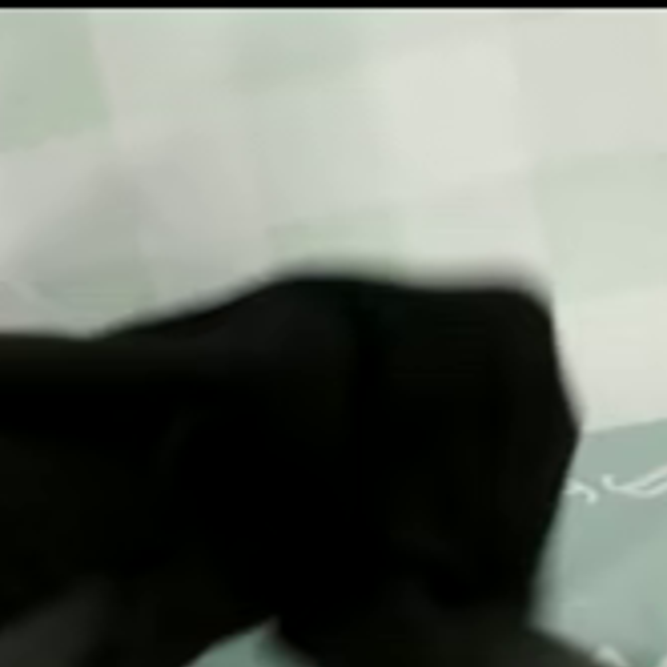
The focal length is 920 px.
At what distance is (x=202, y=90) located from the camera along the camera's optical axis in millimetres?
298

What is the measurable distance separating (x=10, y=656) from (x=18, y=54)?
0.224m

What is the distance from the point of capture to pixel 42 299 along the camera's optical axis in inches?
12.42

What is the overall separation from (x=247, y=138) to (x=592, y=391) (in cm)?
13.9

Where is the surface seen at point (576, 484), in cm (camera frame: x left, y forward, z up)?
(-8.1, 31.1, -5.0)

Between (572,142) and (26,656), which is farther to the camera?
(572,142)

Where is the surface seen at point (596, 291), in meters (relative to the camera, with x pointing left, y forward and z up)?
(-0.083, 0.302, 0.013)

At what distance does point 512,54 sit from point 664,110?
0.160 feet

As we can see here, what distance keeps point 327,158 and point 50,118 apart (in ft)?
0.306

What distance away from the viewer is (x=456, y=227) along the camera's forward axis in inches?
11.92

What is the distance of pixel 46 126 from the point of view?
0.306 metres

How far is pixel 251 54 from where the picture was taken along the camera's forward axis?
29.6 cm

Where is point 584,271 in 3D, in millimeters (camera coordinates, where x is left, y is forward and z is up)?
(-80, 302, 20)

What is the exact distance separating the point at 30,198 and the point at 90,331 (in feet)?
0.161

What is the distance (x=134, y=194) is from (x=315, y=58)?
0.241 ft

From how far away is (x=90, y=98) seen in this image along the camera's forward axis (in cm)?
30.2

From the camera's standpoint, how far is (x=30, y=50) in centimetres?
29.9

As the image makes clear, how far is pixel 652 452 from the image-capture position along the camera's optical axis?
0.308 meters

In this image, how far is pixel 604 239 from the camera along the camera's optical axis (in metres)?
0.299

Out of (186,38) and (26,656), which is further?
(186,38)
